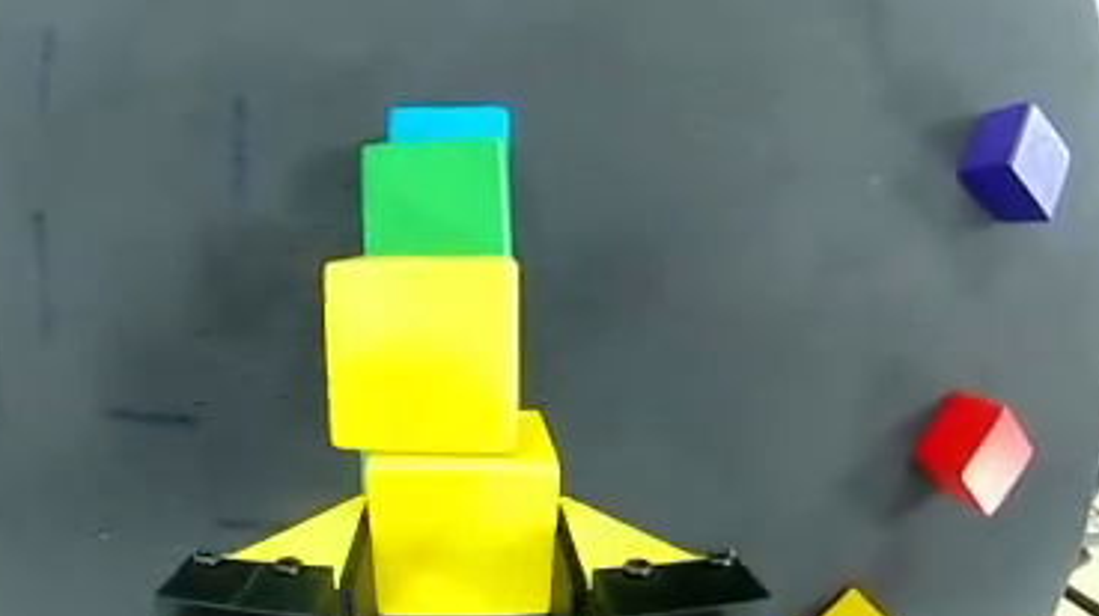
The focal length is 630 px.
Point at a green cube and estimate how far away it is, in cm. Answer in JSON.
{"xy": [436, 197], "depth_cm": 12.4}
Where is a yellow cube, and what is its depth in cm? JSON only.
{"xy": [421, 328], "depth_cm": 9.6}
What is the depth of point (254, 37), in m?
0.18
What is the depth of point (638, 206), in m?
0.18
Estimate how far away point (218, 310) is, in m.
0.19
